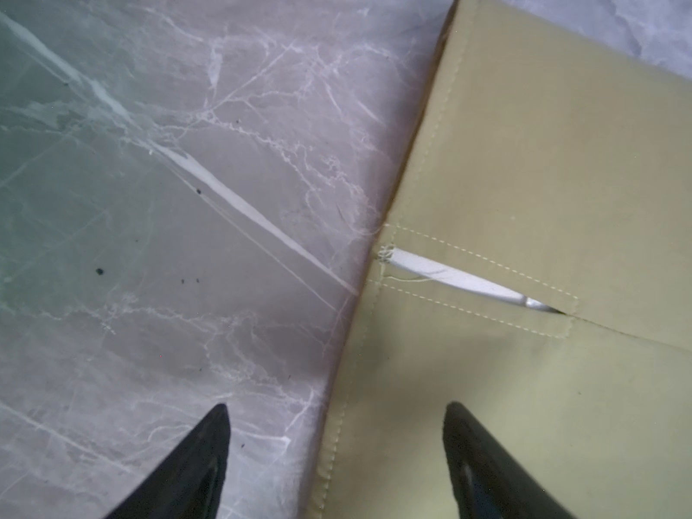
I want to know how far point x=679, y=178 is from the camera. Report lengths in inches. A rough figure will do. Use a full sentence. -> Seen from the camera, point x=679, y=178 lies at a depth of 5 inches.
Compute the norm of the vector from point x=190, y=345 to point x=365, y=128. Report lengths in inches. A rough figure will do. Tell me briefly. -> The straight-line distance between point x=190, y=345 and point x=365, y=128 is 5 inches.
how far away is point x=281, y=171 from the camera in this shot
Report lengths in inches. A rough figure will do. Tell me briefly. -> The camera is separated from point x=281, y=171 by 5 inches.
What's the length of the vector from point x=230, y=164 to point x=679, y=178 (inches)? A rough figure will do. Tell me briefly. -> As the crow flies, point x=230, y=164 to point x=679, y=178 is 7 inches.
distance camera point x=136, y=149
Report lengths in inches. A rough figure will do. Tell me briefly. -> The scene depth at point x=136, y=149 is 5 inches.
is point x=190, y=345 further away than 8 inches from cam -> no
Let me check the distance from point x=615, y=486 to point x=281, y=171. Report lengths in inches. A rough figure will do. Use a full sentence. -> A straight line from point x=615, y=486 to point x=281, y=171 would be 7 inches long.
